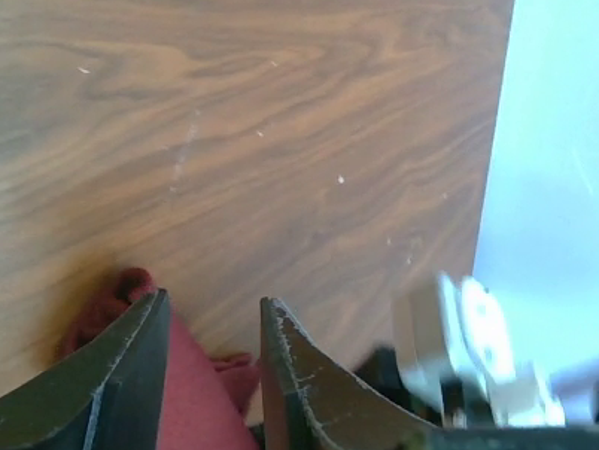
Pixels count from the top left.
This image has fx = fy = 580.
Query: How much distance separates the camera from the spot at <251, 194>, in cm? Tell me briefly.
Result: Looks like 31.8 cm.
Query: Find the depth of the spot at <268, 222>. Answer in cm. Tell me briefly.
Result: Roughly 34.0 cm.
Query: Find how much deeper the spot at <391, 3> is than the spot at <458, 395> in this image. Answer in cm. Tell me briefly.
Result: Around 19.0 cm, I think.
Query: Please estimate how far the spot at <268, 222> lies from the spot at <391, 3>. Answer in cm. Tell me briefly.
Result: About 18.3 cm.
